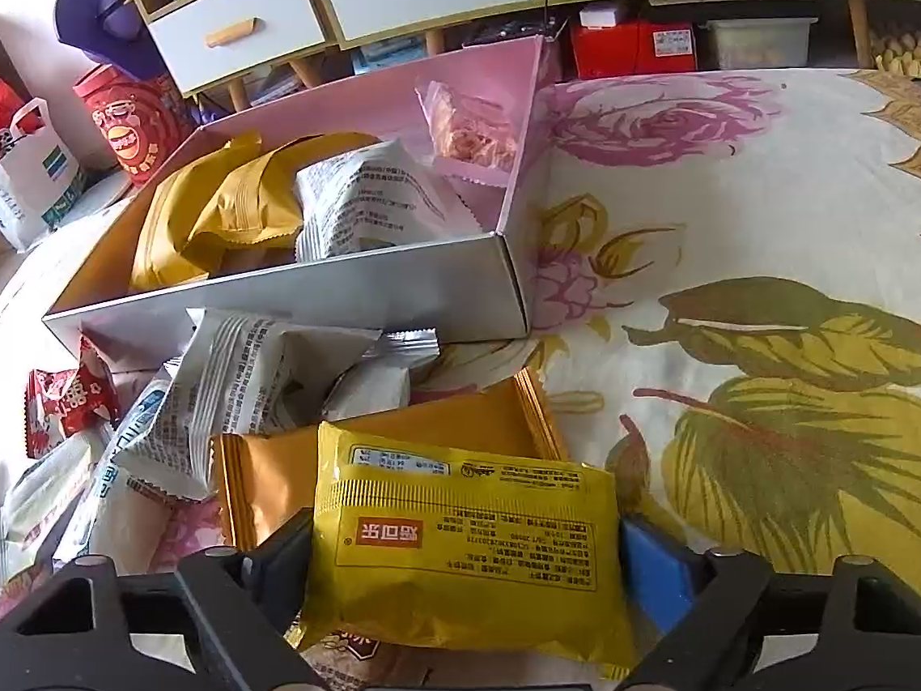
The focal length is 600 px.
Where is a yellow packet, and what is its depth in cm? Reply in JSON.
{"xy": [466, 555], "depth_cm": 11.6}
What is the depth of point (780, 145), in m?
0.267
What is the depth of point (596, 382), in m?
0.201
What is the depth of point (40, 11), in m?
1.128
